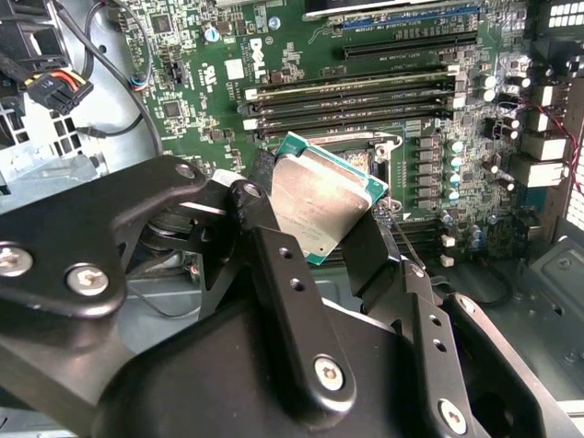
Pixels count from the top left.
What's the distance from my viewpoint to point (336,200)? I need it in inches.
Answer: About 5.7 inches.
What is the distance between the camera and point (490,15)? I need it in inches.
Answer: About 9.6 inches.
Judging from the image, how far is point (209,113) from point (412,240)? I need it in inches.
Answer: About 7.9 inches.
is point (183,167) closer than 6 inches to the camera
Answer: Yep.
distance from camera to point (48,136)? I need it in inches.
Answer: About 10.2 inches.
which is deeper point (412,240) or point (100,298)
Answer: Point (412,240).
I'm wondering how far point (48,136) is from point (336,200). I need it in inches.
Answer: About 9.1 inches.
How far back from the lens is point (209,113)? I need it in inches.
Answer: About 10.9 inches.
